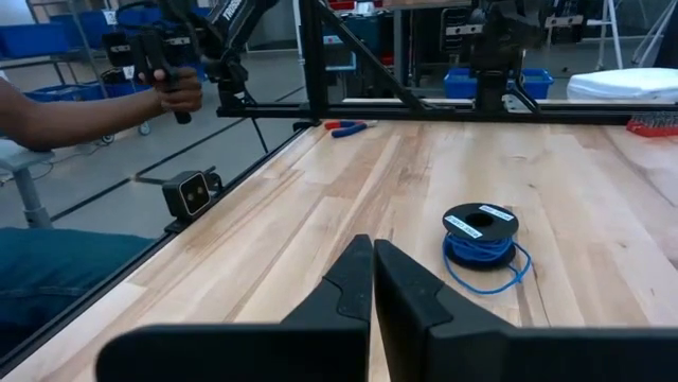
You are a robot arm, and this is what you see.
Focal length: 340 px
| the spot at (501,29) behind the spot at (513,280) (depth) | 0.166m |
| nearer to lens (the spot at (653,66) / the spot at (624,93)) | the spot at (624,93) |
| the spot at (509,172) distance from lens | 0.481m |
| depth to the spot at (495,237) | 0.297m |
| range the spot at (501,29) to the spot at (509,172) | 0.193m |
